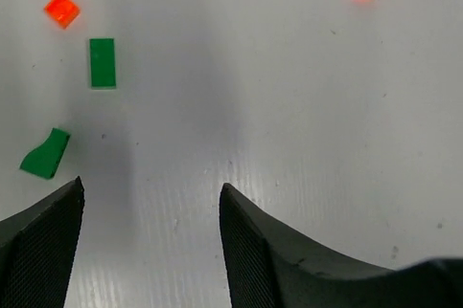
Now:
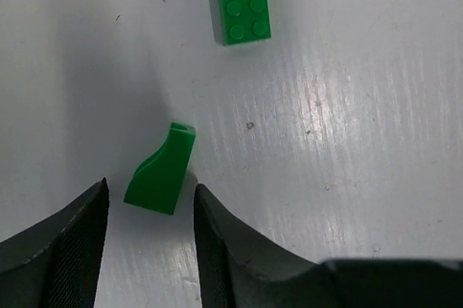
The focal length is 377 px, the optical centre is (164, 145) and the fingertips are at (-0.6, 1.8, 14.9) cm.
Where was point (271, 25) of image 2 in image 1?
[117, 81]
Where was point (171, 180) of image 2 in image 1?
[50, 159]
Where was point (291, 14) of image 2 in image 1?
[130, 77]
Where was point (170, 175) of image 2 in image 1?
[51, 156]
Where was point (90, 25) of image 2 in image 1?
[16, 68]
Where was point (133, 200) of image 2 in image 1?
[25, 168]
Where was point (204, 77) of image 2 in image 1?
[78, 104]
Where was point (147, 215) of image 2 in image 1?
[33, 180]
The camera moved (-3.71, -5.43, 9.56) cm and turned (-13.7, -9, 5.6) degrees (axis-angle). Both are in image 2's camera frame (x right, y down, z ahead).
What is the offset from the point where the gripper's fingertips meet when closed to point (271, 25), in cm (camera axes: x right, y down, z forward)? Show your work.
Match in image 1: (117, 81)
Lens distortion: small
Without the rotation = (117, 81) rotated by (13.7, 9, -5.6) degrees = (164, -14)
Disparity in x = 164 - 271 = -107 px
Pixels from centre = 164 - 164 = 0 px
Depth = (focal length * move right - pixels from centre * move ahead) / disparity = (377 * (-3.71) - 0 * 9.56) / (-107) = (-1398.67 - 0) / (-107) = -1398.67 / (-107) = 13.1 cm
Right of the camera = (x - centre x) * depth / focal length = (271 - 164) * 13.1 / 377 = 3.7 cm
Down from the camera = (y - centre y) * depth / focal length = (25 - 145) * 13.1 / 377 = -4.2 cm
Offset = (right, down, depth) - fingertips = (3.7, -4.2, 13.1) - (-0.6, 1.8, 14.9) = (4.3, -6.0, -1.8) cm
Would closing now pinch that exact spot? no
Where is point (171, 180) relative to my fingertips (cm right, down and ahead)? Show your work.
Match in image 1: (50, 159)
Lens distortion: small
Without the rotation = (50, 159) rotated by (13.7, 9, -5.6) degrees = (109, 77)
Disparity in y = 77 - 180 = -103 px
Pixels from centre = 77 - 145 = -68 px
Depth = (focal length * move down - pixels from centre * move ahead) / disparity = (377 * (-5.43) - (-68) * 9.56) / (-103) = (-2047.11 - (-650.08)) / (-103) = -1397.03 / (-103) = 13.6 cm
Right of the camera = (x - centre x) * depth / focal length = (171 - 164) * 13.6 / 377 = 0.3 cm
Down from the camera = (y - centre y) * depth / focal length = (180 - 145) * 13.6 / 377 = 1.3 cm
Offset = (right, down, depth) - fingertips = (0.3, 1.3, 13.6) - (-0.6, 1.8, 14.9) = (0.9, -0.5, -1.3) cm
Would closing now pinch that exact spot? maybe
